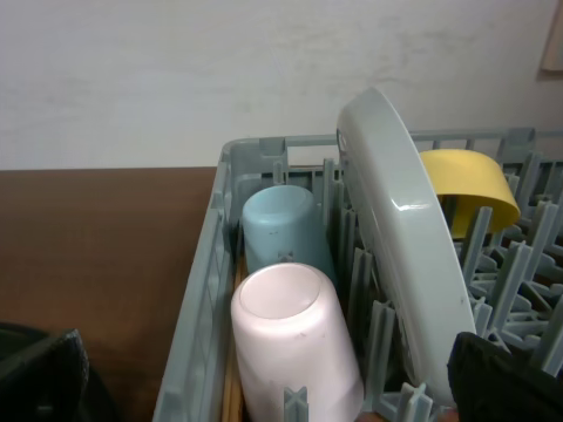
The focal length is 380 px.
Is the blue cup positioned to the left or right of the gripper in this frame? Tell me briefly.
The blue cup? right.
